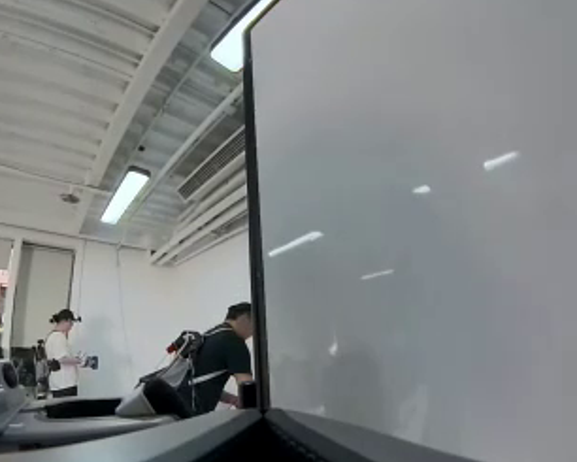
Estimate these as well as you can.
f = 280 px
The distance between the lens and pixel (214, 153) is 2.3 m.
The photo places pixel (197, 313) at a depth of 3.5 m.
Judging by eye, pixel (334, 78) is 0.3 m from the camera.
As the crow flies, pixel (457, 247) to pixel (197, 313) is 3.7 m.
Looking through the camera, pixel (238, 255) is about 3.2 m away.
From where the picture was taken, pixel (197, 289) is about 3.6 m away.
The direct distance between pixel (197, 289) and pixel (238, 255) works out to 0.9 m.
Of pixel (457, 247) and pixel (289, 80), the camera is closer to pixel (457, 247).
